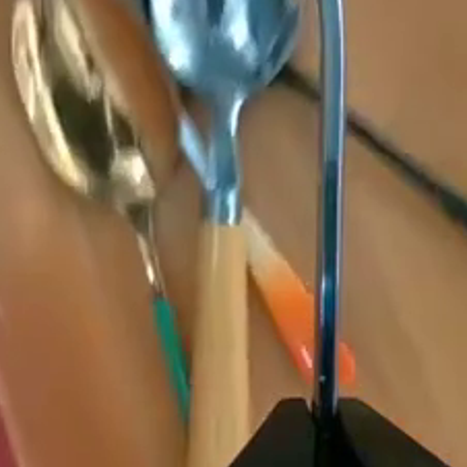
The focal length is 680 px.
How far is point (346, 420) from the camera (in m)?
0.10
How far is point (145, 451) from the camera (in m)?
0.21
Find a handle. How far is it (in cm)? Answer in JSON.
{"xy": [220, 408], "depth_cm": 19.3}
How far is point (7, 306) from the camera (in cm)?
20.6
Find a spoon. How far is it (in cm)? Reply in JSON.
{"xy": [96, 89], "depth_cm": 18.0}
